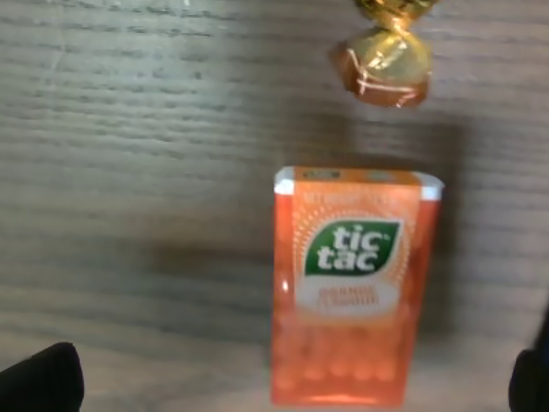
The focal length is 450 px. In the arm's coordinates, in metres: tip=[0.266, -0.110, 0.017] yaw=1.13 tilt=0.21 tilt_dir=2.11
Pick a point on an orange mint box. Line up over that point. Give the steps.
Orange mint box: at (354, 283)
Spot straight below the gripper: (284, 341)
Gap right in the picture ≈ 0.017 m
Gap up in the picture ≈ 0.016 m
Picture right, in the arm's axes = (cos(yaw), sin(yaw)) = (cos(1.13), sin(1.13)) = (0.427, 0.904)
Picture up, in the arm's axes = (-sin(yaw), cos(yaw)) = (-0.904, 0.427)
Move = gap right × picture right + gap up × picture up = 0.017 × (0.427, 0.904) + 0.016 × (-0.904, 0.427) = (-0.007, 0.022) m
Goal = tip + move = (0.266, -0.110) + (-0.007, 0.022) = (0.259, -0.088) m
Length of the move = √((-0.007)² + 0.022²) = 0.023 m
Lined up before the move (within 0.02 m)? 0.023 ≥ 0.02, so no
